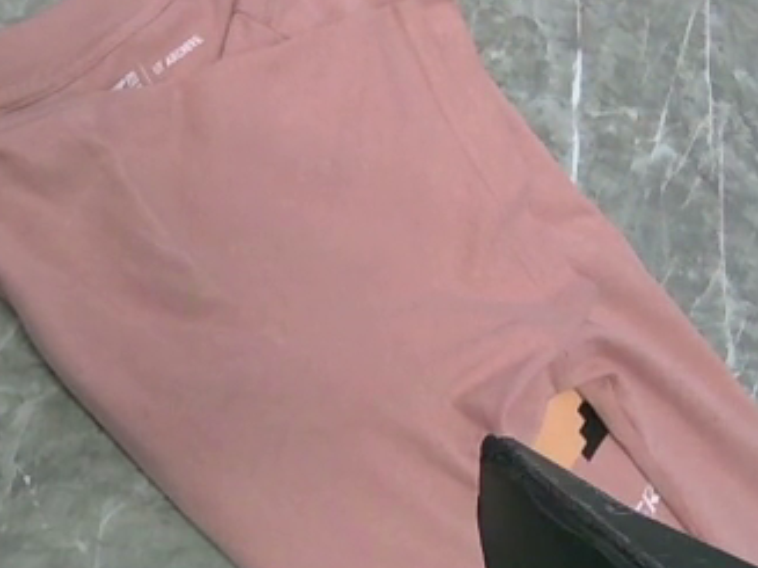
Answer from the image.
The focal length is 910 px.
Query: How far off are the gripper fingertips from the pink cloth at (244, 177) in cm?
Result: 23.1
